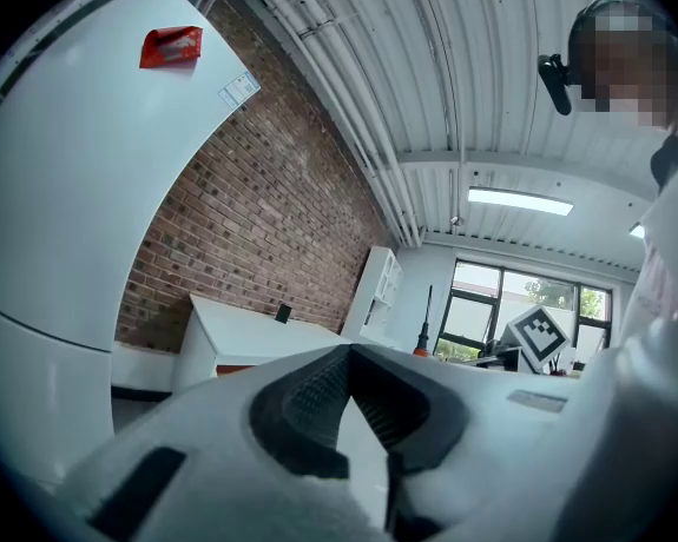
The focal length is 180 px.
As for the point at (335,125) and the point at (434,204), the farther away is the point at (434,204).
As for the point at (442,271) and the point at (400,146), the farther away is the point at (442,271).
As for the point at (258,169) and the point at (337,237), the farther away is the point at (337,237).
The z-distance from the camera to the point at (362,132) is 1.36 metres.
